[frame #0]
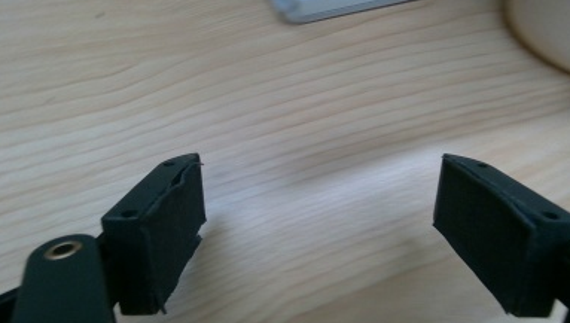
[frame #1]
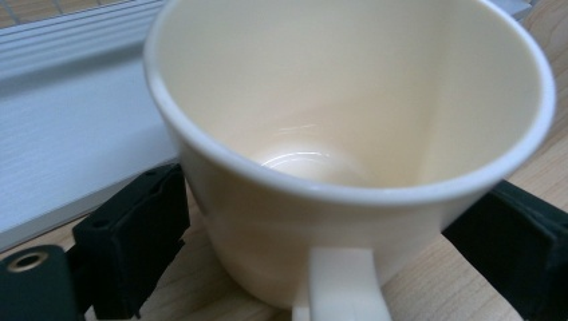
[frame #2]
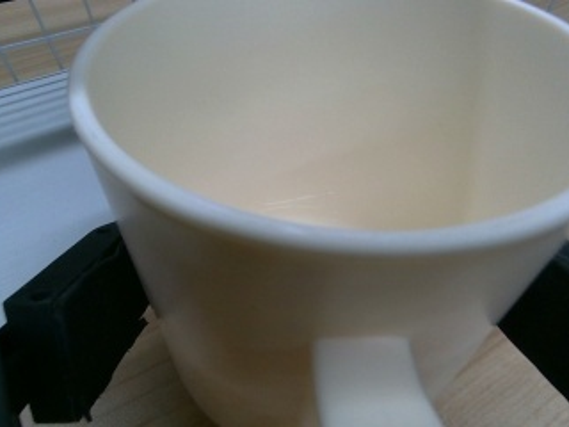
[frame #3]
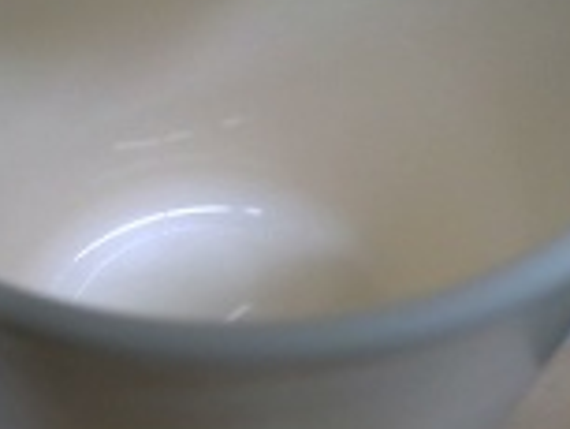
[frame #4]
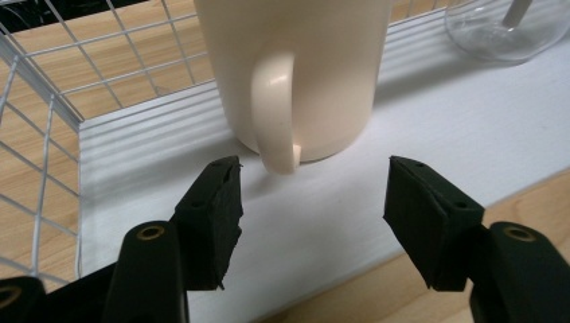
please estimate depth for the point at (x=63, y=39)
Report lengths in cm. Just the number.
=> 27.3
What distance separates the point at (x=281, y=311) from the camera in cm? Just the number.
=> 12.3
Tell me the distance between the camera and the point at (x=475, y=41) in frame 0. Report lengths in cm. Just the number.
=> 15.9
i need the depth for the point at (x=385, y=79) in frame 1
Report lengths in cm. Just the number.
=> 10.1
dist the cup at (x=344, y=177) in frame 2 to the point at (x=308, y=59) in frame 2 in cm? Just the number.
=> 3.9
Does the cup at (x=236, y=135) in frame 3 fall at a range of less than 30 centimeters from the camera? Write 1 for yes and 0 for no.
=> 1
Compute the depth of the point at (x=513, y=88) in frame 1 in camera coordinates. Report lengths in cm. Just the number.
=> 6.6
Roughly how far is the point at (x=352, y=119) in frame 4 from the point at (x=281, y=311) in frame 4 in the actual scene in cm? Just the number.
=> 9.5
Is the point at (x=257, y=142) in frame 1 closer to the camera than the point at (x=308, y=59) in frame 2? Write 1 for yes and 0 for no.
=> 0
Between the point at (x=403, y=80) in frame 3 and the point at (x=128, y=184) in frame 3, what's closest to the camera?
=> point at (x=403, y=80) in frame 3
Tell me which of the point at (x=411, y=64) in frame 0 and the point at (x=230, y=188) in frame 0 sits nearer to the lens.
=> point at (x=230, y=188) in frame 0
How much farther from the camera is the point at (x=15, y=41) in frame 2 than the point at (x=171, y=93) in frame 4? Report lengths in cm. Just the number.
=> 7.7
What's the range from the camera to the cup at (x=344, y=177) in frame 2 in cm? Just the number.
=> 12.4
